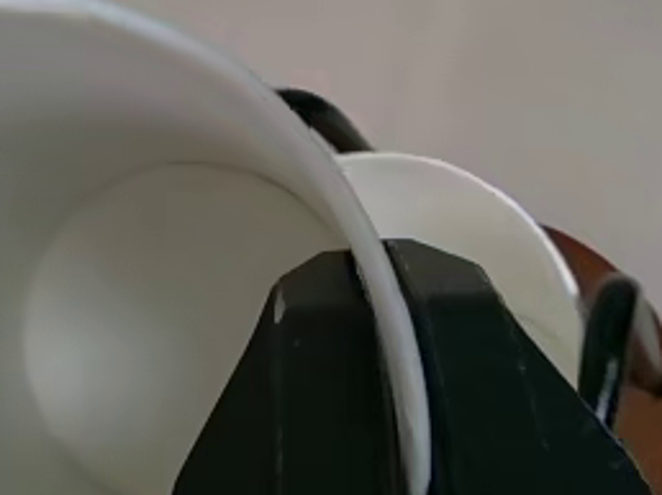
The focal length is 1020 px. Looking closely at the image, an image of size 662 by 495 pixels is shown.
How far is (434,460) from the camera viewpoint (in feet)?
0.216

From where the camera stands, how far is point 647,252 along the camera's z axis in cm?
26.9

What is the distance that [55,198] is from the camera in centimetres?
12.6

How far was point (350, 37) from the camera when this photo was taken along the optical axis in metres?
0.305

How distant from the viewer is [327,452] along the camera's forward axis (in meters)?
0.065

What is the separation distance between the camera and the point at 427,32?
299 millimetres

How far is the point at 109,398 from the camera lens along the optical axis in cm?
13.9

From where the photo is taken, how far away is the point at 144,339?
5.37 inches

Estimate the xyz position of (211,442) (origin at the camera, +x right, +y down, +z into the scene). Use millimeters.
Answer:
(-8, 13, 68)

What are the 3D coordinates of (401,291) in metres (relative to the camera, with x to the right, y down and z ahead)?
(0.005, 0.003, 0.076)

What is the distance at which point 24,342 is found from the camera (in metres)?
0.136

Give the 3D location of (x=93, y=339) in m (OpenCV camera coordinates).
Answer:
(-0.032, 0.012, 0.137)
